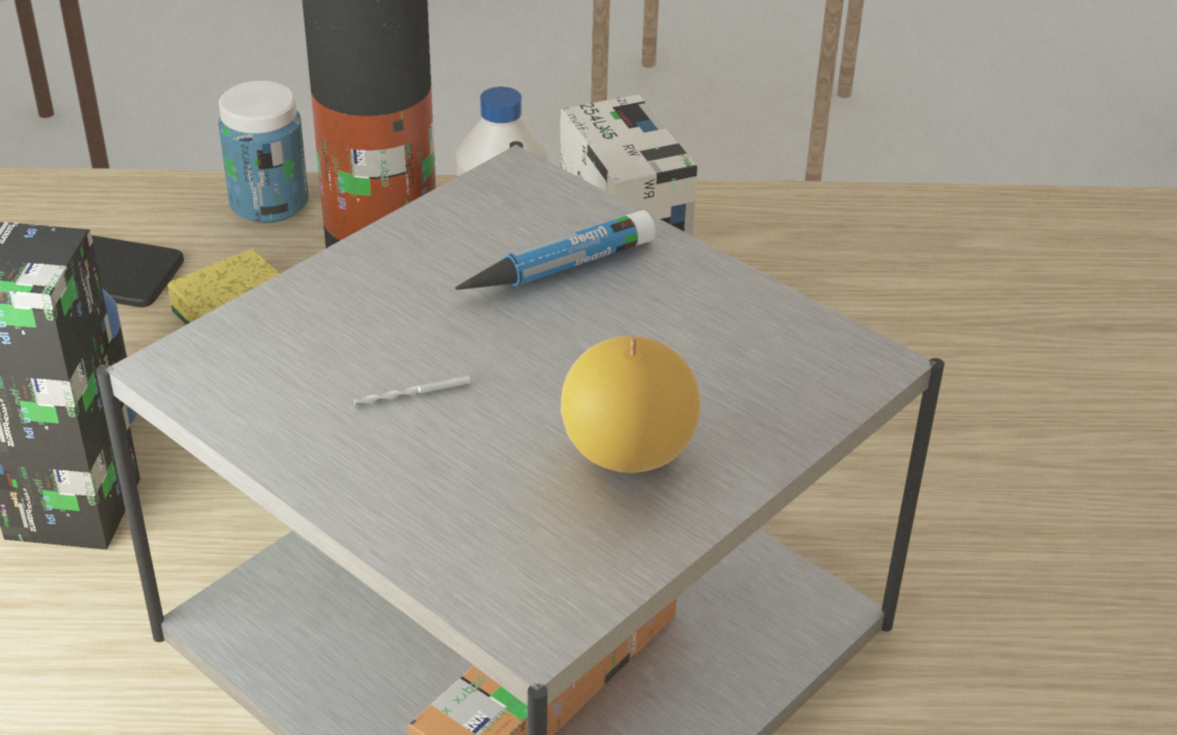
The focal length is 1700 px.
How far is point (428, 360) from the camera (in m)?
0.912
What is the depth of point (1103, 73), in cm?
329.4
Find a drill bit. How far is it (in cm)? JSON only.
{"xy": [417, 390], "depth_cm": 88.8}
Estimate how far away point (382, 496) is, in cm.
83.0
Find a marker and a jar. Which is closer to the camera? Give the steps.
Marker: pixel (566, 252), depth ≈ 96.6 cm
Jar: pixel (263, 152), depth ≈ 132.7 cm
Compare the depths: 96.6 < 132.7
Closer: marker
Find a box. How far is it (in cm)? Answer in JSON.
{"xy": [55, 391], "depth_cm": 100.6}
